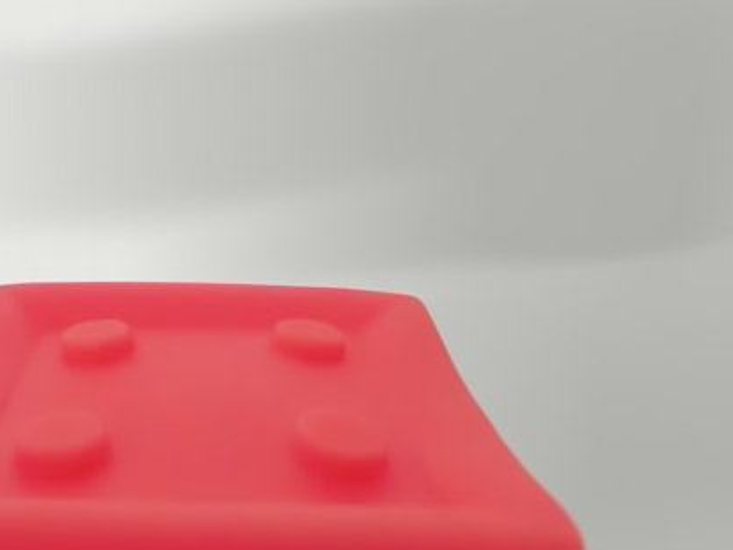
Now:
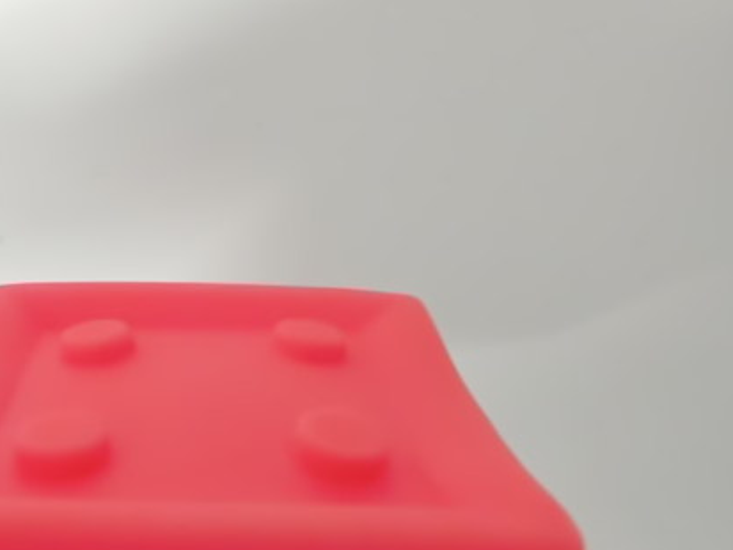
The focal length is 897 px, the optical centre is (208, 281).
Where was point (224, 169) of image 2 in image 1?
[473, 305]
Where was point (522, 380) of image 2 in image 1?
[625, 495]
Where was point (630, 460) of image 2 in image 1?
out of view
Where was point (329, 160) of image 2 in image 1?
[545, 317]
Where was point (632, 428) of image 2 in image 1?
[687, 544]
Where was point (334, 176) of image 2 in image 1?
[545, 328]
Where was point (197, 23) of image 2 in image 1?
[489, 208]
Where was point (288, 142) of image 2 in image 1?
[522, 299]
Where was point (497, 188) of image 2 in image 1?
[650, 364]
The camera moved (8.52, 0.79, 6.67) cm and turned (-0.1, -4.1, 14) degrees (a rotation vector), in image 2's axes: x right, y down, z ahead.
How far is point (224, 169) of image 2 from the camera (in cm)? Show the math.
Match in image 1: (473, 305)
Lens distortion: small
Corrected for the turn = (473, 305) rotated by (0.1, 4.1, -14) degrees = (541, 230)
Parallax in x = 541 - 224 = 317 px
Pixels from centre = 541 - 208 = 333 px
Depth = (focal length * move right - pixels from centre * move ahead) / parallax = (897 * 8.52 - 333 * 6.67) / 317 = (7642.44 - 2221.11) / 317 = 5421.33 / 317 = 17.1 cm
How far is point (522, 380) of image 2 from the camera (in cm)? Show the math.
Match in image 1: (625, 495)
Lens distortion: small
Corrected for the turn = (625, 495) rotated by (0.1, 4.1, -14) degrees = (747, 382)
Parallax in x = 747 - 522 = 225 px
Pixels from centre = 747 - 208 = 539 px
Depth = (focal length * move right - pixels from centre * move ahead) / parallax = (897 * 8.52 - 539 * 6.67) / 225 = (7642.44 - 3595.13) / 225 = 4047.31 / 225 = 18.0 cm
